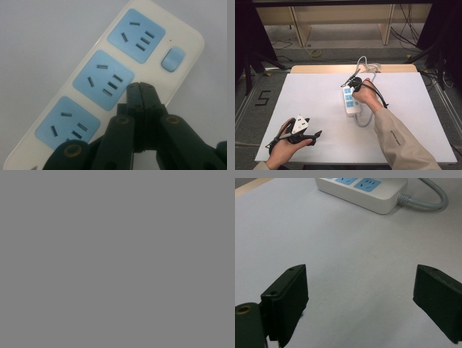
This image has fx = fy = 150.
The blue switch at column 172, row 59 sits 10.5 cm from the camera.
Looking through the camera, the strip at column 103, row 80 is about 11.0 cm away.
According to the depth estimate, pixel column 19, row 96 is 14.4 cm from the camera.
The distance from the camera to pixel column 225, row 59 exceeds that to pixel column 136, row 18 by 2.6 cm.
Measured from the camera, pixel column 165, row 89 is 10.2 cm away.
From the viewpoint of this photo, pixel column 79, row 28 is 15.1 cm away.
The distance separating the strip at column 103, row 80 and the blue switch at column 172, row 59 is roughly 5.1 cm.
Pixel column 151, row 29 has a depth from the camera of 11.2 cm.
